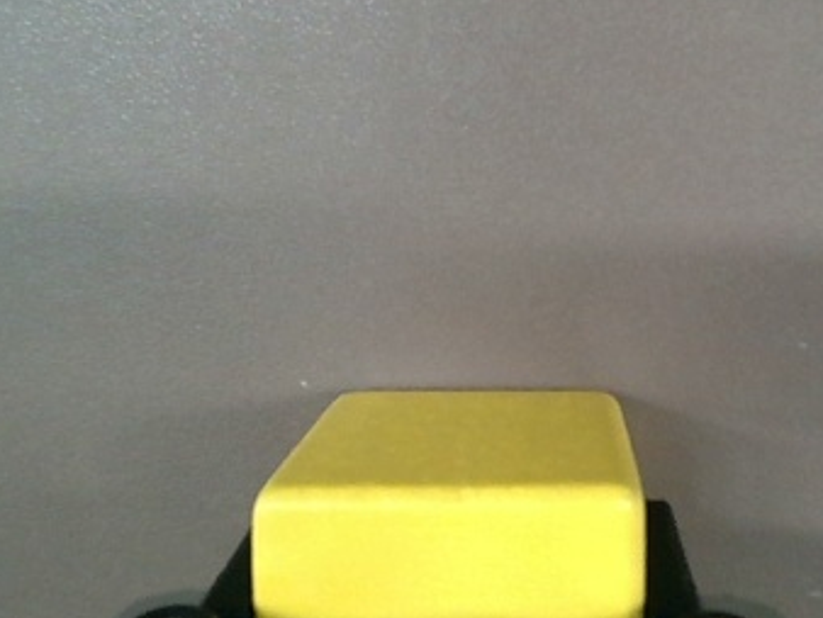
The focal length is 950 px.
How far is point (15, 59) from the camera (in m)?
0.165
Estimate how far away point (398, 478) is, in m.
0.127
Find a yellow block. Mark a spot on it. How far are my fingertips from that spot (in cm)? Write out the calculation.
Where the fingertips would meet: pixel (474, 553), depth ≈ 16.4 cm
Yellow block: pixel (451, 536), depth ≈ 12.1 cm
Forward = object depth − fingertip depth = 12.1 − 16.4 = -4.3 cm
Right of the fingertips ≈ 0.0 cm
Down from the fingertips ≈ -1.8 cm
Total distance = √(forward² + right² + down²) = √((-4.3)² + 0.0² + (-1.8)²) = 4.7 cm
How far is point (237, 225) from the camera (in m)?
0.164
